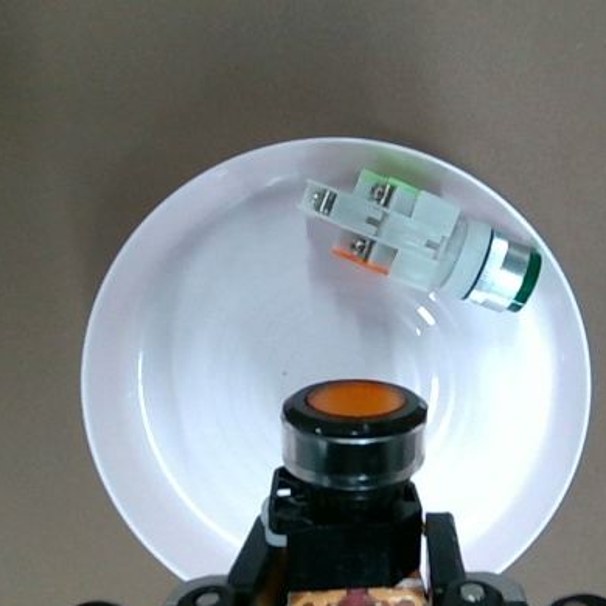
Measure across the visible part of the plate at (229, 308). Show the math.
Real size: about 18.1 cm
Edge pixels: (82, 363), (585, 350)
Size in the image = sqrt((585 - 82)^2 + (363 - 350)^2) = 503 px
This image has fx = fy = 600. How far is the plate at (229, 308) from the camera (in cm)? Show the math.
Depth = focal length * real size / size in the image = 600 * 18.1 / 503 = 21.6 cm
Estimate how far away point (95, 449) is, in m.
0.216
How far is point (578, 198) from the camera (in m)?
0.228
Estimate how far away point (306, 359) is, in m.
0.233
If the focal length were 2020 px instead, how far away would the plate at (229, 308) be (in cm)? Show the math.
Depth = focal length * real size / size in the image = 2020 * 18.1 / 503 = 72.7 cm
